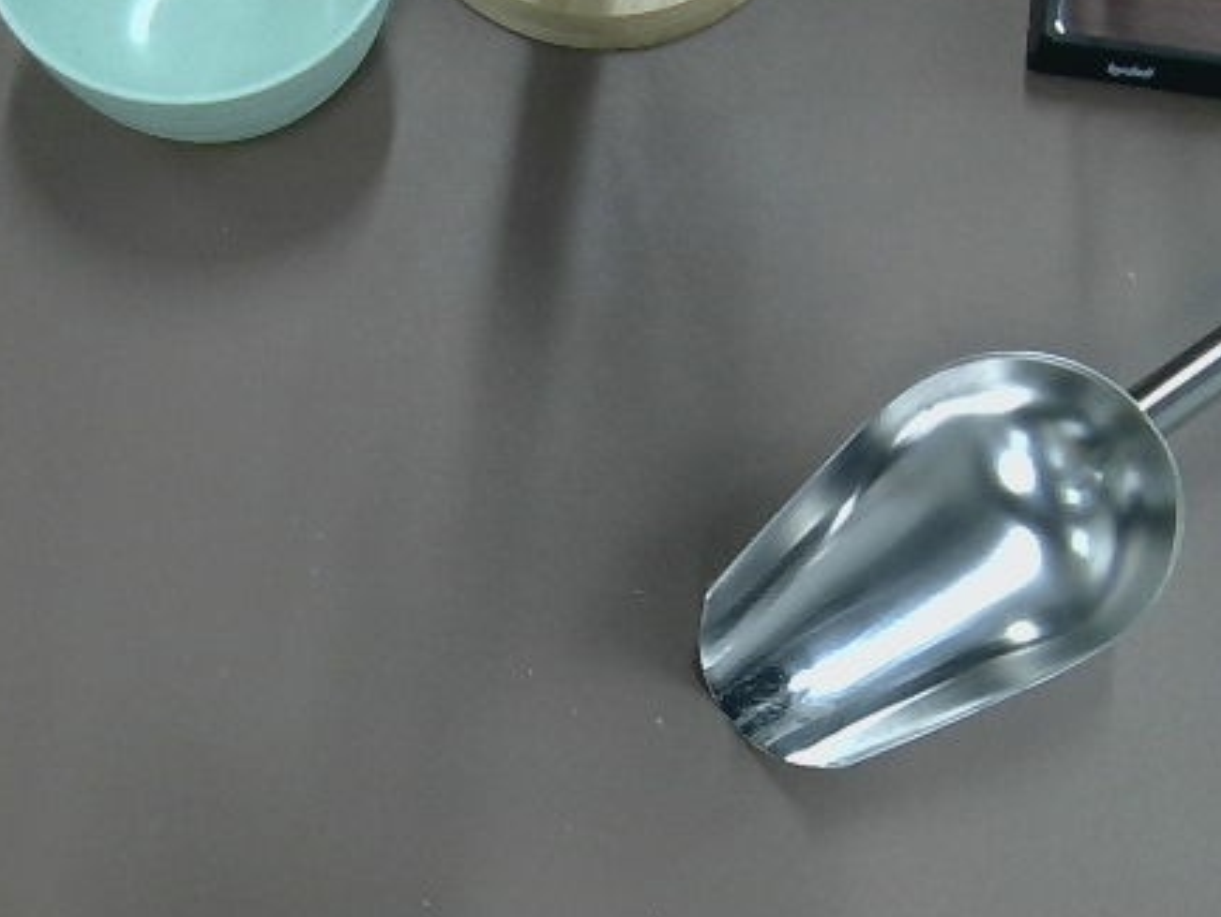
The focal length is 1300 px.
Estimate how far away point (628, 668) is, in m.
0.416
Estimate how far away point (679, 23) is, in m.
0.455
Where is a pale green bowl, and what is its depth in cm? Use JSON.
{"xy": [201, 63], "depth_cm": 45.7}
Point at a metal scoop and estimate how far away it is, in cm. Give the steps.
Pixel: (980, 541)
Edges: (974, 357), (1155, 598)
Apparent span = √((1155 - 974)² + (598 - 357)²) = 301 px
Actual span ≈ 8.9 cm
Depth = focal length · actual span / apparent span = 1300 · 8.9 / 301 = 38.4 cm
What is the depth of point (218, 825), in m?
0.408
